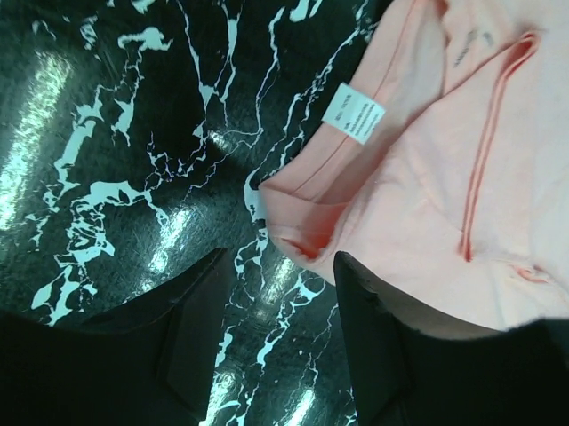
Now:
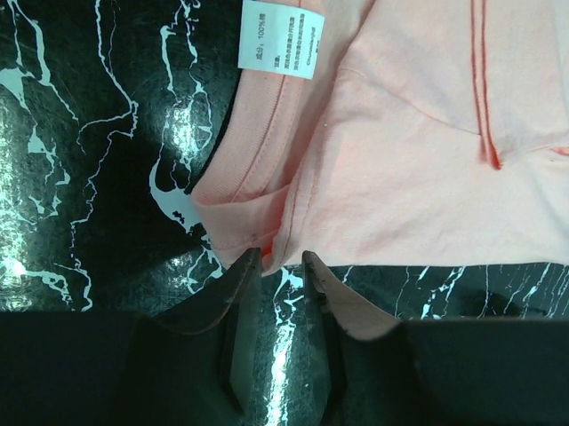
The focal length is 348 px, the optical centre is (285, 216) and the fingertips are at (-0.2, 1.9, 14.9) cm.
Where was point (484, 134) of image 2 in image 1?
[465, 232]
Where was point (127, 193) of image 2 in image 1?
[230, 181]
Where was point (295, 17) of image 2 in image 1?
[368, 104]
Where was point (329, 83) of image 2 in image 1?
[377, 153]
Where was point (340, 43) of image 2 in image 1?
[389, 129]
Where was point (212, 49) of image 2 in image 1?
[317, 115]
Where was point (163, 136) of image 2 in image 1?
[267, 155]
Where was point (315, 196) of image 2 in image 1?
[354, 229]
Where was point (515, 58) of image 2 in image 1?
[501, 187]
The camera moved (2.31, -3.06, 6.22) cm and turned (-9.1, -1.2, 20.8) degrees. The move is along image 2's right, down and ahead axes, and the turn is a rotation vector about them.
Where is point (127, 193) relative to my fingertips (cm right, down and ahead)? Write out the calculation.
Same point in image 1: (230, 181)
Lens distortion: small
Corrected for the turn = (230, 181) rotated by (9.1, 1.2, -20.8) degrees = (217, 147)
Disparity in x = 217 - 127 = 90 px
Pixels from centre = 217 - 285 = -68 px
Depth = (focal length * move right - pixels from centre * move ahead) / disparity = (348 * 2.31 - (-68) * 6.22) / 90 = (803.88 - (-422.96)) / 90 = 1226.84 / 90 = 13.6 cm
Right of the camera = (x - centre x) * depth / focal length = (127 - 285) * 13.6 / 348 = -6.2 cm
Down from the camera = (y - centre y) * depth / focal length = (193 - 216) * 13.6 / 348 = -0.9 cm
From the fingertips = (right, down, depth) - fingertips = (-6.2, -0.9, 13.6) - (-0.2, 1.9, 14.9) = (-6.0, -2.8, -1.3) cm
Between the fingers? no
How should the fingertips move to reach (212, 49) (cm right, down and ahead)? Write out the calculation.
Same point in image 1: (317, 115)
Lens distortion: small
Corrected for the turn = (317, 115) rotated by (9.1, 1.2, -20.8) degrees = (276, 46)
Disparity in x = 276 - 212 = 64 px
Pixels from centre = 276 - 285 = -9 px
Depth = (focal length * move right - pixels from centre * move ahead) / disparity = (348 * 2.31 - (-9) * 6.22) / 64 = (803.88 - (-55.98)) / 64 = 859.86 / 64 = 13.4 cm
Right of the camera = (x - centre x) * depth / focal length = (212 - 285) * 13.4 / 348 = -2.8 cm
Down from the camera = (y - centre y) * depth / focal length = (49 - 216) * 13.4 / 348 = -6.4 cm
From the fingertips = (right, down, depth) - fingertips = (-2.8, -6.4, 13.4) - (-0.2, 1.9, 14.9) = (-2.6, -8.3, -1.5) cm
Between the fingers? no
